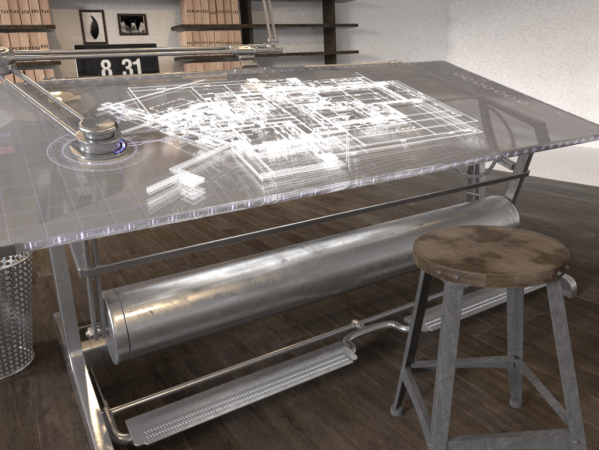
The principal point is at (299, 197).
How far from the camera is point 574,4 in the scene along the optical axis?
5112mm

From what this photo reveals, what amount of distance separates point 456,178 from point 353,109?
2.56 metres

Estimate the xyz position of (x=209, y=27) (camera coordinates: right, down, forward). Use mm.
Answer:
(-818, -1546, 4717)

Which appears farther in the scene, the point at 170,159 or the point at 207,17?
the point at 207,17

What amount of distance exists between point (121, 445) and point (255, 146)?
85cm

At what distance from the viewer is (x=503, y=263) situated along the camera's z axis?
3.34 ft

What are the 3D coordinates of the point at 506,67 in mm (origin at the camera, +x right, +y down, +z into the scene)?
(2351, -1484, 5889)

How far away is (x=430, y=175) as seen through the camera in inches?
169

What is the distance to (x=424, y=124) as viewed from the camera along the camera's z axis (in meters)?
1.76

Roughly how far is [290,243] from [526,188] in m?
1.92

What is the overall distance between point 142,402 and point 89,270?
0.42 meters

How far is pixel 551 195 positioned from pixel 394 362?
2.36 m

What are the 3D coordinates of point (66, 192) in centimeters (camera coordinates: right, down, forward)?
(-51, -1, 113)

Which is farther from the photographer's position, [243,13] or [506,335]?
[243,13]

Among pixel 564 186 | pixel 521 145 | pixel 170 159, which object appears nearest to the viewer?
pixel 170 159

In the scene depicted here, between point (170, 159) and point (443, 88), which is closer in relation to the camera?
point (170, 159)

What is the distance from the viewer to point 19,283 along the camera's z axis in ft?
5.36

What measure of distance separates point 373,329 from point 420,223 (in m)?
0.41

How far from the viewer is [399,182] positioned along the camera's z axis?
13.4 ft

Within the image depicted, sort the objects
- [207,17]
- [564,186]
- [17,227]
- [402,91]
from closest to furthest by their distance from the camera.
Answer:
[17,227] → [402,91] → [564,186] → [207,17]

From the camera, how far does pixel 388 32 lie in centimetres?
608

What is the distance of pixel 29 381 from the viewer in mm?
1631

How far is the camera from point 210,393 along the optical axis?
1.39 m
